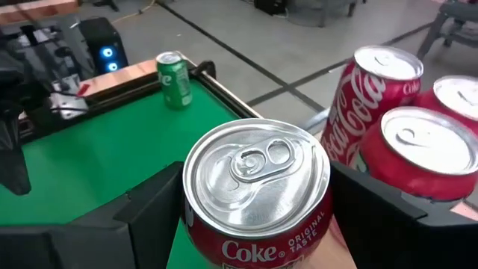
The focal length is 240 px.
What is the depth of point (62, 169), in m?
0.466
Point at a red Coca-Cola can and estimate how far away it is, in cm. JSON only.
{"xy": [450, 98], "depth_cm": 17.2}
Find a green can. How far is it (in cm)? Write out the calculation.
Location: (173, 75)
Edges: (169, 52), (179, 108)
Span in pixels = sqrt((179 - 169)^2 + (108 - 52)^2) = 57 px
Actual span ≈ 12.9 cm
Depth = focal length * actual span / span in pixels = 240 * 12.9 / 57 = 54.3 cm
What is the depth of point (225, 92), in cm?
62.0
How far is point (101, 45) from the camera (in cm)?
171.5
